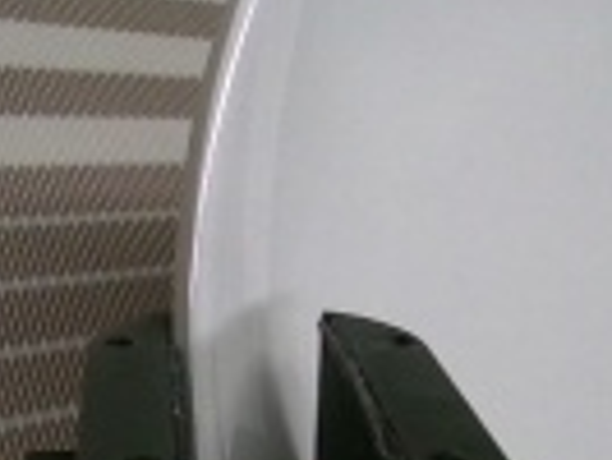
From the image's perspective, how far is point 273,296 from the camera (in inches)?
3.90

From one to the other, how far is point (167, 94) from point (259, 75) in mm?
137

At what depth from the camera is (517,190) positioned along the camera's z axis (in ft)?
0.467

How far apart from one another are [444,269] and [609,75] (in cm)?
4.9

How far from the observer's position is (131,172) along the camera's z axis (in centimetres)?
21.6

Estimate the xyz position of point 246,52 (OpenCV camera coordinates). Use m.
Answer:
(-0.006, -0.017, 0.099)

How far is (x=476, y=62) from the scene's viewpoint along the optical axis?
0.138 m

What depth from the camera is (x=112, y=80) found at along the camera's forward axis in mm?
224

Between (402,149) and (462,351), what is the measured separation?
26 mm

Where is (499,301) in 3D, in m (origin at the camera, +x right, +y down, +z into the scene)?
(0.025, 0.010, 0.136)

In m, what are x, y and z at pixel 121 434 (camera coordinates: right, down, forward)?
(-0.015, 0.016, 0.077)

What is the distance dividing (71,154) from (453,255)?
0.338 feet

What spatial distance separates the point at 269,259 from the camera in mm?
99

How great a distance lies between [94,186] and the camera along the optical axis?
0.678ft

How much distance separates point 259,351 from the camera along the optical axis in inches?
3.75

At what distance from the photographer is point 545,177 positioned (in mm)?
147
